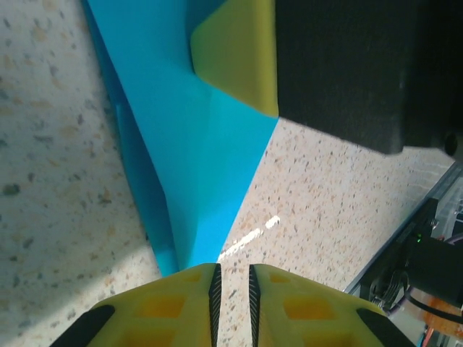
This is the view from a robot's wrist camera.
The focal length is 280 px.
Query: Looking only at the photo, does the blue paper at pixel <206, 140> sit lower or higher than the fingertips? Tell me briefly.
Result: The blue paper at pixel <206, 140> is higher in the photo.
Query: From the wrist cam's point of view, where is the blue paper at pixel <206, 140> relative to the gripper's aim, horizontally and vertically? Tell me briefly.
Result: Just 1.2cm left and 3.4cm up.
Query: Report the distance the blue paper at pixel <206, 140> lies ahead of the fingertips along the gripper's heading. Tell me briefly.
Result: About 3.6cm along the axis.
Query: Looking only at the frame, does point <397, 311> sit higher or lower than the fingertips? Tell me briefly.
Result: Point <397, 311> is lower in the frame.
